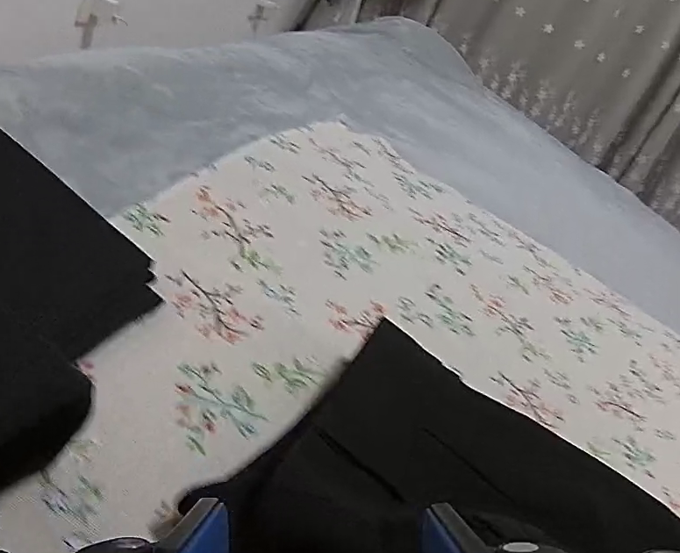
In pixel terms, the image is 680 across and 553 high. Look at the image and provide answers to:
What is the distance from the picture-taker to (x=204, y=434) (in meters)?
0.241

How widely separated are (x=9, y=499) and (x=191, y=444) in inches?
3.01

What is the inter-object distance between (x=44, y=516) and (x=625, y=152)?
2188 millimetres

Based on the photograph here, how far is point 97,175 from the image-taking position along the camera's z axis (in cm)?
35.3

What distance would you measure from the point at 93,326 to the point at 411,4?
213.6 cm

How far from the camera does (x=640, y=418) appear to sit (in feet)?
1.428

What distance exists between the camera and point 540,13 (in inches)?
78.39

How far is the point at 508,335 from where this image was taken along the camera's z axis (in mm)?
438

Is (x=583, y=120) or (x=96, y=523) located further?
(x=583, y=120)

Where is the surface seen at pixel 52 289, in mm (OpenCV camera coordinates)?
(-116, 3, 243)

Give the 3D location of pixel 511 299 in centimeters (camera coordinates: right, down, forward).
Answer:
(13.1, 1.6, 48.3)

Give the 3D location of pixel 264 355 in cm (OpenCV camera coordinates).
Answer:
(-3.6, 3.7, 30.4)

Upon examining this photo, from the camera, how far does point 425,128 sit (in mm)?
802

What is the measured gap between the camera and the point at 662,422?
17.54 inches

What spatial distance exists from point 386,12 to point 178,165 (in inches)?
77.08

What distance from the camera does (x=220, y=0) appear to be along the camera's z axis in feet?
5.494

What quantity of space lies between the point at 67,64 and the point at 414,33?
0.947 metres

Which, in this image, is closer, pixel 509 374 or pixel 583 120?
pixel 509 374

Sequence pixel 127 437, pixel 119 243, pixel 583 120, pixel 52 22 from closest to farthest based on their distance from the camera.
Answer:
pixel 127 437, pixel 119 243, pixel 52 22, pixel 583 120

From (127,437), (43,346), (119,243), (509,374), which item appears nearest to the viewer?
(43,346)

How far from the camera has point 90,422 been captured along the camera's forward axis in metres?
0.218

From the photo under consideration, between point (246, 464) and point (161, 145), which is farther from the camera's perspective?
point (161, 145)

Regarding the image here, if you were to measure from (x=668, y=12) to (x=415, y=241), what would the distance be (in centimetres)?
191.7
